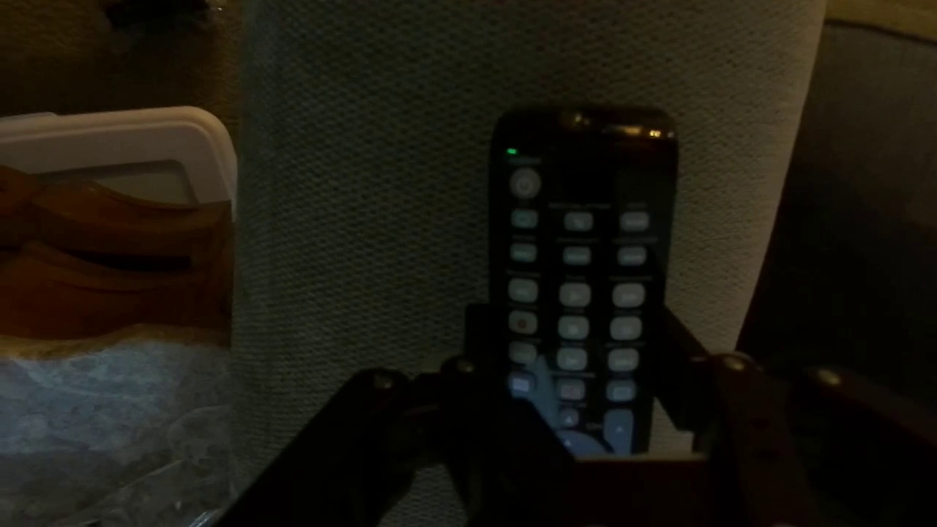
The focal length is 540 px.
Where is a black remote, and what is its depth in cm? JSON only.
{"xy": [583, 159], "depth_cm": 13.7}
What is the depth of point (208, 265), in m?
0.45
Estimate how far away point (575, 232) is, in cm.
14.1
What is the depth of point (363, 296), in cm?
19.5
